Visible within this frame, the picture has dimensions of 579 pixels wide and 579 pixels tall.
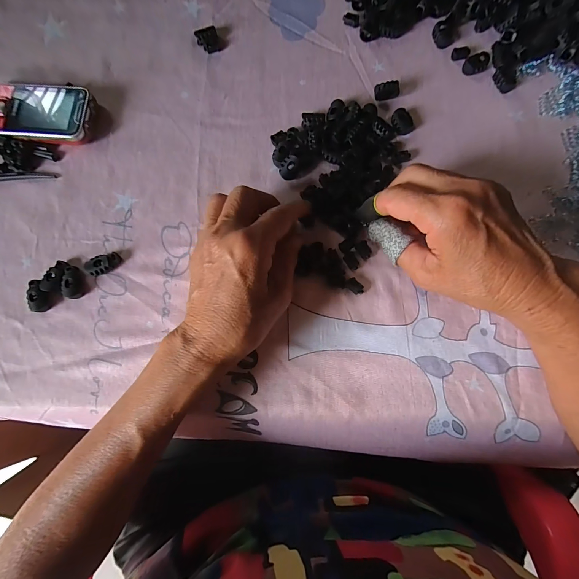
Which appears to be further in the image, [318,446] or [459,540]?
[318,446]

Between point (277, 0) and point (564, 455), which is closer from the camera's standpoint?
point (564, 455)

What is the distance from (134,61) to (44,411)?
1.120 ft

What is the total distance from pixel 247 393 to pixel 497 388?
7.90 inches

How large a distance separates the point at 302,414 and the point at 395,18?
0.376m

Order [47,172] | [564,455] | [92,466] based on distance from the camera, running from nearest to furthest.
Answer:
[92,466]
[564,455]
[47,172]

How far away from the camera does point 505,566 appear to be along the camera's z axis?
7.41 inches

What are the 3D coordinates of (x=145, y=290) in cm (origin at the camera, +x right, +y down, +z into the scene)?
(-12.7, 0.1, 26.3)

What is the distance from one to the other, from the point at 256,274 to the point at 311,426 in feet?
0.447

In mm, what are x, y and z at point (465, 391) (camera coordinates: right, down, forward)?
(141, 82, 237)

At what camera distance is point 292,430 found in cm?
24.9

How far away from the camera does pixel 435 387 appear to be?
0.239 m

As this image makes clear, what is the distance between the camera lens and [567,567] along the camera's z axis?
0.230 metres

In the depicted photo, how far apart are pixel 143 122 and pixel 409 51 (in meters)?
0.269

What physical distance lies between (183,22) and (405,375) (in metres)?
0.407

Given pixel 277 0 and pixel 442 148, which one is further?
pixel 277 0

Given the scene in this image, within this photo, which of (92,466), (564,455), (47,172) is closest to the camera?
(92,466)

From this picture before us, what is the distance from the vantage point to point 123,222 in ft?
0.902

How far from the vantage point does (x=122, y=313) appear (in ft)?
0.857

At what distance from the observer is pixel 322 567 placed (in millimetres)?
178

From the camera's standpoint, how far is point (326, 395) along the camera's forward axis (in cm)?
24.2

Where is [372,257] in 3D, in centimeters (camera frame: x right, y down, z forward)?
(7.2, -2.8, 25.9)

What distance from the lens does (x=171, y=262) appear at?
0.267 meters
